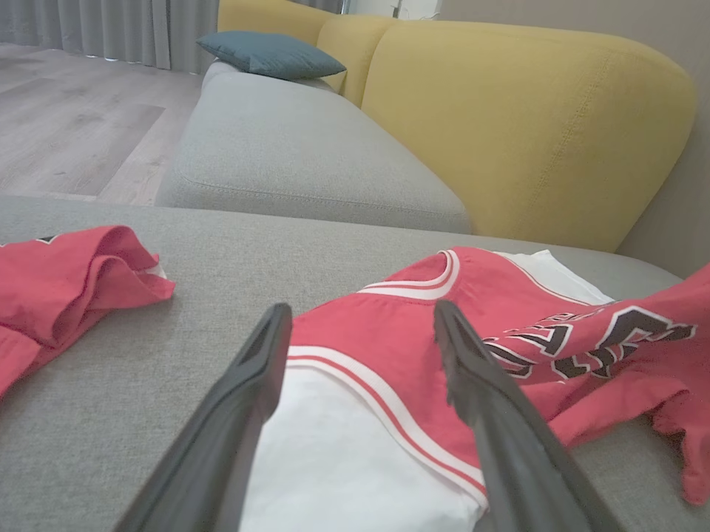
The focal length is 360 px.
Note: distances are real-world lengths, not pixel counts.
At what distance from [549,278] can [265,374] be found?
0.399 meters

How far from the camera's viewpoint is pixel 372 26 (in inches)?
61.13

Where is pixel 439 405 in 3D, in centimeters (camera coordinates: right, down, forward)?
(4.9, 8.1, 20.5)

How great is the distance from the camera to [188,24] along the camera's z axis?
3.002 metres

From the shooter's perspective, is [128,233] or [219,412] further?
[128,233]

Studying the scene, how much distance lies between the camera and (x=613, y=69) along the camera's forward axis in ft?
1.823

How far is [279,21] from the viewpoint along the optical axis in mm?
2403

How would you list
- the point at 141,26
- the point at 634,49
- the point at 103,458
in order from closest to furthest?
the point at 103,458, the point at 634,49, the point at 141,26

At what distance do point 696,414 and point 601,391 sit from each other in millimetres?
71

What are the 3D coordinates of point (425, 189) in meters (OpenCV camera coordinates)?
(0.136, -0.146, 0.698)

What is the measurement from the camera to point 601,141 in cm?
59.1

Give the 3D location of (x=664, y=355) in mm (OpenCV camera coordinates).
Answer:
(215, 62, 238)

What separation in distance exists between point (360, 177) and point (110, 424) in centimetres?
55.2

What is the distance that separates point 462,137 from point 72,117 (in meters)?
1.737

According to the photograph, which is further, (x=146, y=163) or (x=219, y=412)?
(x=146, y=163)

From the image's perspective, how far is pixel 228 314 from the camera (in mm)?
248

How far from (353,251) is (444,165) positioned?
24.10 inches

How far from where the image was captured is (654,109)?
0.580 meters

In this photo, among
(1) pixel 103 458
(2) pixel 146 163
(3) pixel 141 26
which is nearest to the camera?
(1) pixel 103 458

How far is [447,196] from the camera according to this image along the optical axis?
2.362 ft

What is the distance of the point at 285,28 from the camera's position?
242.3cm

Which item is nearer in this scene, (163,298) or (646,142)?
(163,298)

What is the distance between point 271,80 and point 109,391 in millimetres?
1379
